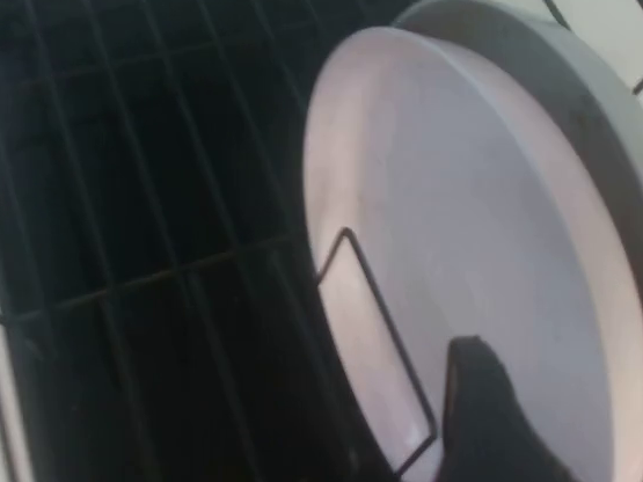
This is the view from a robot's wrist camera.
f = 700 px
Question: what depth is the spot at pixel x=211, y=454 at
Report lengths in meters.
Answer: 0.310

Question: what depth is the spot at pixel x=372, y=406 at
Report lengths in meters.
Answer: 0.316

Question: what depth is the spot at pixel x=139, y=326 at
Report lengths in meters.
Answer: 0.331

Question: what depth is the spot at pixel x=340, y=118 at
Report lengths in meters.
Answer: 0.283

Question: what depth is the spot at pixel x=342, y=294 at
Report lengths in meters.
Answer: 0.323

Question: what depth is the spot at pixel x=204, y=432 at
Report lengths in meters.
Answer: 0.314

